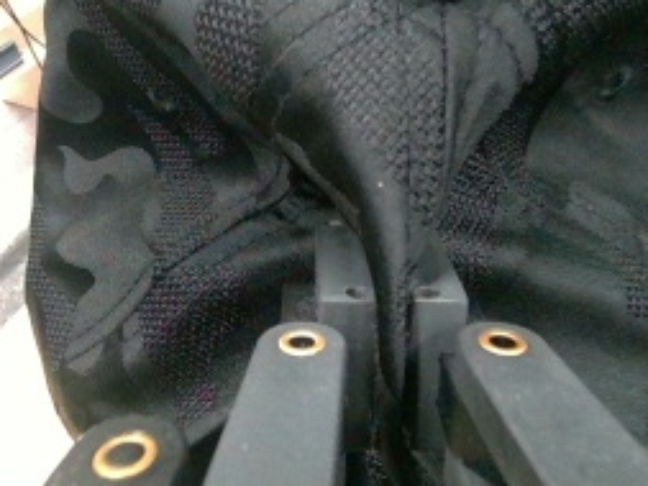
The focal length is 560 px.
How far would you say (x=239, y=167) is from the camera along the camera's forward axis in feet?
0.411

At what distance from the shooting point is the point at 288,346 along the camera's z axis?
73 millimetres

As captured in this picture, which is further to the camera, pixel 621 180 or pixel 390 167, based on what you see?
pixel 621 180

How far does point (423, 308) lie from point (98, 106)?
92mm

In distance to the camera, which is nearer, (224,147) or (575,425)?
(575,425)

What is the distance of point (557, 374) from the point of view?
6.7 centimetres

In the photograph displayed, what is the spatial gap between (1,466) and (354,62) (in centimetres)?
52.8

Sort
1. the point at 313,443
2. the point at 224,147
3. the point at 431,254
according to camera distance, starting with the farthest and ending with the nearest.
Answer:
the point at 224,147, the point at 431,254, the point at 313,443

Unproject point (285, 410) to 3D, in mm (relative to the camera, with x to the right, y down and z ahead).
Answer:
(-4, 18, 62)

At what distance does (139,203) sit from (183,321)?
34 mm

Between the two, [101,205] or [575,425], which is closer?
[575,425]

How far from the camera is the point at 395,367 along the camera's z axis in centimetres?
8.7

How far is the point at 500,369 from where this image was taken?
68 millimetres

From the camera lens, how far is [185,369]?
0.122 m

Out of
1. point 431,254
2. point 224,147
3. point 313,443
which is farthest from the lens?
point 224,147

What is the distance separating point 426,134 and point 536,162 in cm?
4.7

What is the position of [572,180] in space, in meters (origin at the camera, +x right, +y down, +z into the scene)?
(0.058, -0.015, 0.130)

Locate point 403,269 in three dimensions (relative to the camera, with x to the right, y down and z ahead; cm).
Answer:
(1.2, 0.4, 8.8)

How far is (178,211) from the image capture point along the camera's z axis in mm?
130

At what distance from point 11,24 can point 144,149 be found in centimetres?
157.8

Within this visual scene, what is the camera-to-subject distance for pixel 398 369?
87 millimetres

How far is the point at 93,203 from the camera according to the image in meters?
0.136
